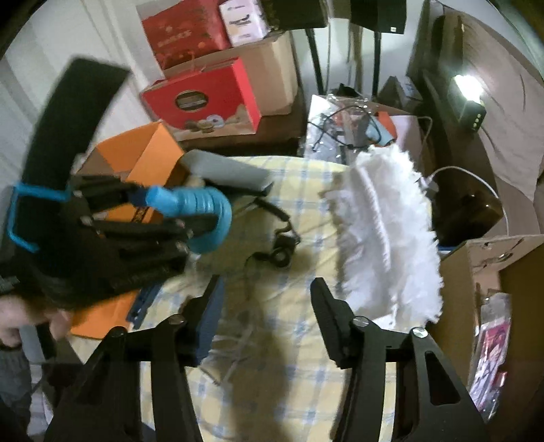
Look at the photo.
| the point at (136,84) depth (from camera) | 18 inches |
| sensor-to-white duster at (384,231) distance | 6 inches |
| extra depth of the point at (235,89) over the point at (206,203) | 12 inches |
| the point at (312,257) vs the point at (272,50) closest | The point at (312,257) |
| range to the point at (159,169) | 10 inches |
